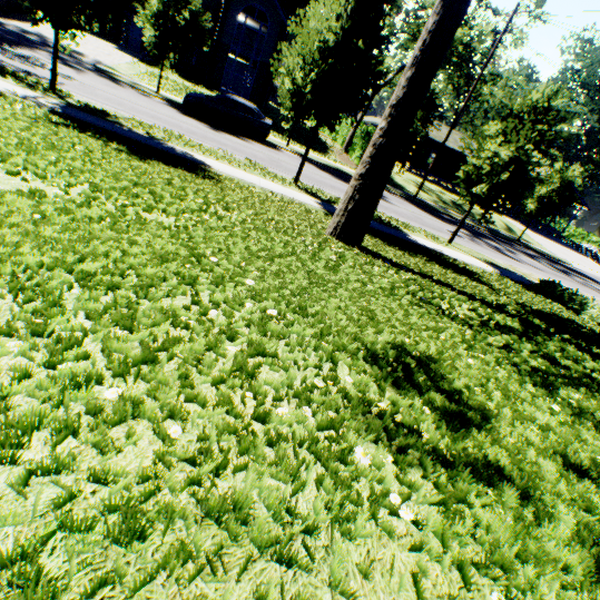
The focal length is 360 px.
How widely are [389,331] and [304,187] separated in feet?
34.8

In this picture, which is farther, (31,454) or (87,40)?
(87,40)

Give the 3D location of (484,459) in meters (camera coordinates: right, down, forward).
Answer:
(1.15, 0.99, 2.24)

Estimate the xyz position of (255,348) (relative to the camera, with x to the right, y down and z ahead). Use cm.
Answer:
(-30, 33, 244)

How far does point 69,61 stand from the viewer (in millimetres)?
18300

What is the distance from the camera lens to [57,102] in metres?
10.1

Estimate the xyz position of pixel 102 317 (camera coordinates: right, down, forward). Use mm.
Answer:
(-1181, 104, 2163)

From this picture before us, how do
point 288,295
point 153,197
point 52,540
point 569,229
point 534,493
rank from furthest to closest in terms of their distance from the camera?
point 569,229
point 153,197
point 288,295
point 534,493
point 52,540

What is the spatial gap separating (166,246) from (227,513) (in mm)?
2691

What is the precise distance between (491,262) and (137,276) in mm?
15584

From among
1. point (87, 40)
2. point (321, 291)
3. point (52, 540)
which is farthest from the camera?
point (87, 40)

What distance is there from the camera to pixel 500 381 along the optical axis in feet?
11.2

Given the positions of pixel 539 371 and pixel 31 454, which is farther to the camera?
pixel 539 371

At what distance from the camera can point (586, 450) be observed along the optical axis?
2827mm

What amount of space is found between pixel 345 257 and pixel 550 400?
3466 millimetres

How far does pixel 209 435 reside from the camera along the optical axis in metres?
1.71

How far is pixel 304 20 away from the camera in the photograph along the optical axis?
32.9 feet

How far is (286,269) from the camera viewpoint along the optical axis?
4169 millimetres

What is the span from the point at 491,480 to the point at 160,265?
2830 millimetres

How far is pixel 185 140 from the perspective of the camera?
1216 cm

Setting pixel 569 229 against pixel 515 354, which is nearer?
pixel 515 354

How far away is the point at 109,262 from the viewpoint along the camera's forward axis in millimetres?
2746

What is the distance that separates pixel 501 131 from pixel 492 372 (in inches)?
504
